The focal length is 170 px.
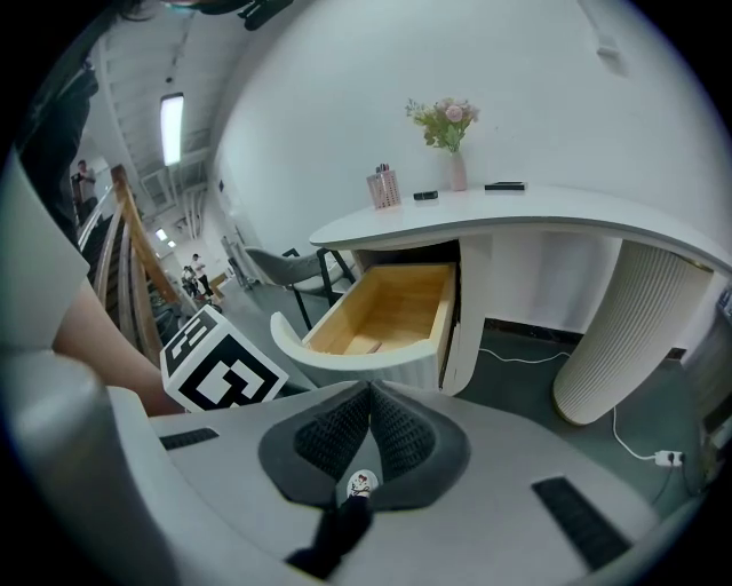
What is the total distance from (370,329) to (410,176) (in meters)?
0.737

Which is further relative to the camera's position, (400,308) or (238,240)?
(238,240)

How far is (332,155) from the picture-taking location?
34.72 inches

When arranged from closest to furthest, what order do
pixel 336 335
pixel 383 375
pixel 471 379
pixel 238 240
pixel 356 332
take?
pixel 383 375
pixel 336 335
pixel 356 332
pixel 471 379
pixel 238 240

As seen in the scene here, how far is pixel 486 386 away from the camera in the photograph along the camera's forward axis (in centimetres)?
66.4

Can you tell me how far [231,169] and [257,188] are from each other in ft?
2.810

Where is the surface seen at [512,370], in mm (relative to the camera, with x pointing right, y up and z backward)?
(702, -380, -666)

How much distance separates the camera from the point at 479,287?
1.257 feet

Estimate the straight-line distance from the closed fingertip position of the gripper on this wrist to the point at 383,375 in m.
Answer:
0.052

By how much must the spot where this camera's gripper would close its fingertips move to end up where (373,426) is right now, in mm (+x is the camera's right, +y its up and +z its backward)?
(9, -27, 17)

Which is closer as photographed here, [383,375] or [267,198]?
[383,375]

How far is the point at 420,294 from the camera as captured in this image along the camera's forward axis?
0.457 meters

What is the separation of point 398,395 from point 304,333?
1.605 m

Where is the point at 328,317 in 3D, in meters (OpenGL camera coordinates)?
(-0.082, -0.050, -0.342)

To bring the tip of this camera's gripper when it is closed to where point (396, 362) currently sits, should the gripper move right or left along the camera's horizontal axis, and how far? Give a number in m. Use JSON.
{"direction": "right", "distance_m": 0.030}

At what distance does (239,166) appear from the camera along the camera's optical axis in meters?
1.548

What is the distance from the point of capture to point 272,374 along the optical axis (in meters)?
0.117

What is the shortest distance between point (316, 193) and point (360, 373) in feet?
4.348

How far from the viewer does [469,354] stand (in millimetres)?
529

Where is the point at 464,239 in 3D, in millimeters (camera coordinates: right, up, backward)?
(185, 103, -305)

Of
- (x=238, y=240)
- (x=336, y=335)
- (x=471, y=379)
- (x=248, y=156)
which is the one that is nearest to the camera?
(x=336, y=335)

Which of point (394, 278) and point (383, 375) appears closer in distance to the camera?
point (383, 375)

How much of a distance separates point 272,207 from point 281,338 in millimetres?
1883

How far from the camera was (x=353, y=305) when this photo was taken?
0.410 m

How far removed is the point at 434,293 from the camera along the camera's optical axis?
0.435 metres

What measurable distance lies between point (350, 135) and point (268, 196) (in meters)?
1.219

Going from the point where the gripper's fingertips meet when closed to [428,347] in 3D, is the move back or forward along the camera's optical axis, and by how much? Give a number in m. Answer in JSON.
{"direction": "forward", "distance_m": 0.041}
